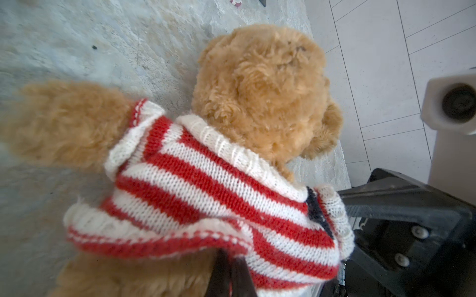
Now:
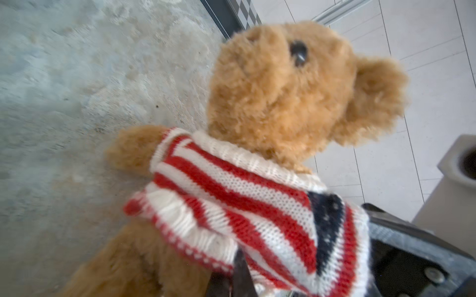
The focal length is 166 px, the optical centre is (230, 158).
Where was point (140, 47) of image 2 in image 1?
out of view
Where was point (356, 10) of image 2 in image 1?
out of view
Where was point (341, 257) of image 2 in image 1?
moved
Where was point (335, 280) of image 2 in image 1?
moved
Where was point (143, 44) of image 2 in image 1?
out of view
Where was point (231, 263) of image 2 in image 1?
moved
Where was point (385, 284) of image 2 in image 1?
moved
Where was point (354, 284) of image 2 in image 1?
moved
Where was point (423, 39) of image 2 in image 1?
out of view
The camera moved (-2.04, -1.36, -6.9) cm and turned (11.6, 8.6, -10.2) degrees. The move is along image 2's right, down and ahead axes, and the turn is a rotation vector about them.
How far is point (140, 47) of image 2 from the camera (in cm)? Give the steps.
In image 1: out of view, so can't triangulate
Depth ≈ 18.4 cm
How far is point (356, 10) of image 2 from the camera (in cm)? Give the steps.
In image 1: out of view, so can't triangulate
Depth ≈ 54.9 cm
